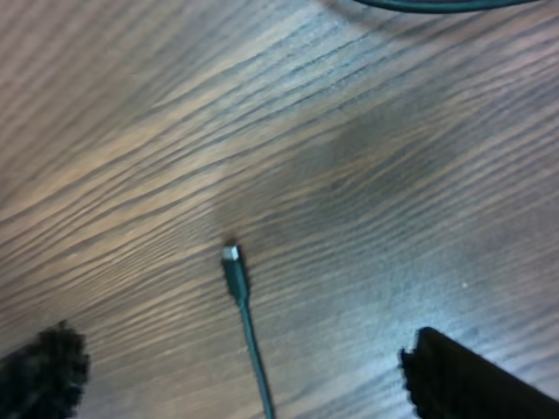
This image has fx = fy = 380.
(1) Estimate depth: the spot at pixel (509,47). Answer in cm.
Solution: 15 centimeters from the camera.
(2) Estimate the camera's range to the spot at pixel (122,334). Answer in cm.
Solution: The spot at pixel (122,334) sits about 21 centimeters away.
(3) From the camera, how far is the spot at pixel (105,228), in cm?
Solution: The depth is 20 centimeters.
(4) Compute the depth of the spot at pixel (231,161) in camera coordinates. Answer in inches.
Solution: 7 inches, roughly.
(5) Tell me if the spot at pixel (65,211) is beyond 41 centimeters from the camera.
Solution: no
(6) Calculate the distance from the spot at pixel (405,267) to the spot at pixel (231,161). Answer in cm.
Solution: Around 10 centimeters, point to point.
